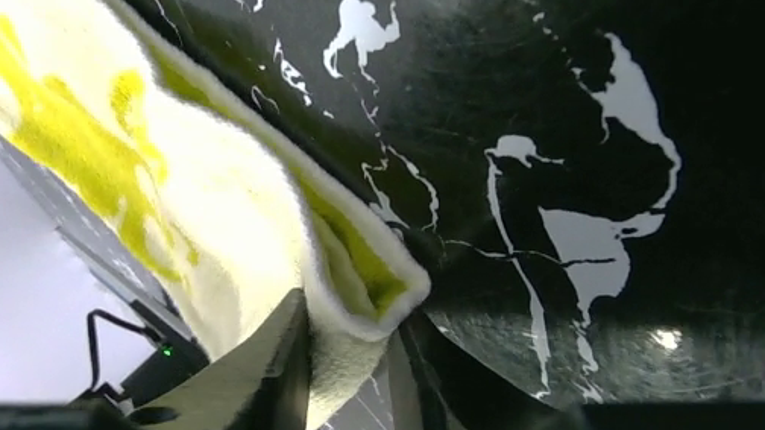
Prompt: From this vantage point, how far off is the towel seen at (37, 49) (cm)? Tell me briefly.
Response: The distance between the lens and the towel seen at (37, 49) is 17.2 centimeters.

Prompt: Tell me whether the towel seen at (37, 49) is left or right of the end effector. Tell me briefly.
Response: Compared with the jaws, the towel seen at (37, 49) is off to the left.

